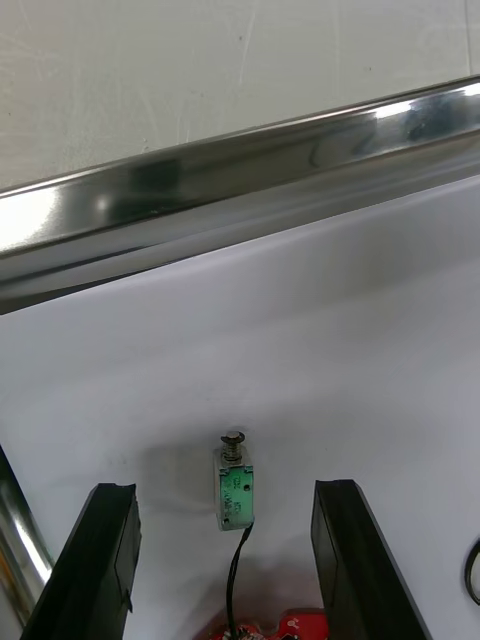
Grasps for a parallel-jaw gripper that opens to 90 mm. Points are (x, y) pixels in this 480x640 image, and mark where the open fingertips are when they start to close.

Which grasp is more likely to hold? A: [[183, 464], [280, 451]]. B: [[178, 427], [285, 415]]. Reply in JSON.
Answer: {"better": "A", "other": "slips"}

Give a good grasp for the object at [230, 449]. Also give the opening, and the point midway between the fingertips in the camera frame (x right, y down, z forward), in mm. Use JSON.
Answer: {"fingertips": [[180, 479], [283, 467]], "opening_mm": 32, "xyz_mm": [1, 49, 119]}

